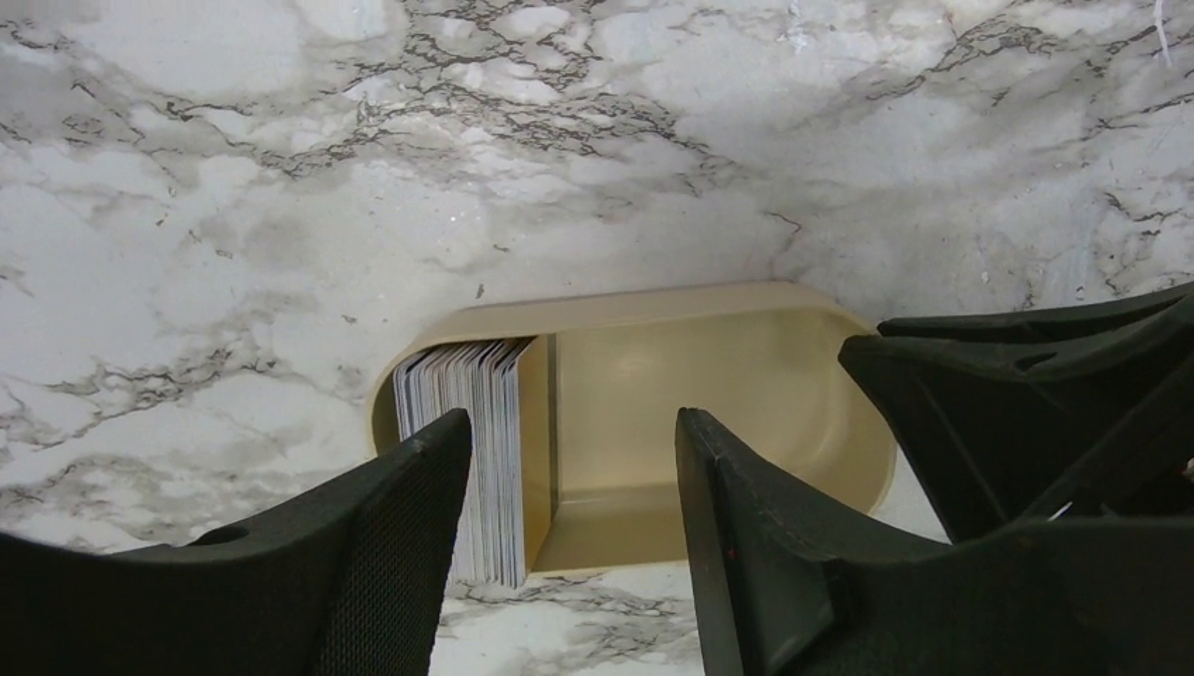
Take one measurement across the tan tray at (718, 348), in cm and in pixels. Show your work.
Physical size ≈ 11.3 cm
Edges: (620, 295), (644, 562)
Apparent size = √((644 − 620)² + (562 − 295)²) = 268 px
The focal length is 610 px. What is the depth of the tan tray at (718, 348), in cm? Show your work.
Distance from the camera = focal length × physical size ÷ apparent size = 610 × 11.3 ÷ 268 = 25.7 cm
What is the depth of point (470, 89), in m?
0.221
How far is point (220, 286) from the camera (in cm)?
24.5
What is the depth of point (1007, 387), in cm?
14.6
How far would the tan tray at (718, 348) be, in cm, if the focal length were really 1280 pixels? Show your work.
Distance from the camera = focal length × physical size ÷ apparent size = 1280 × 11.3 ÷ 268 = 54.0 cm
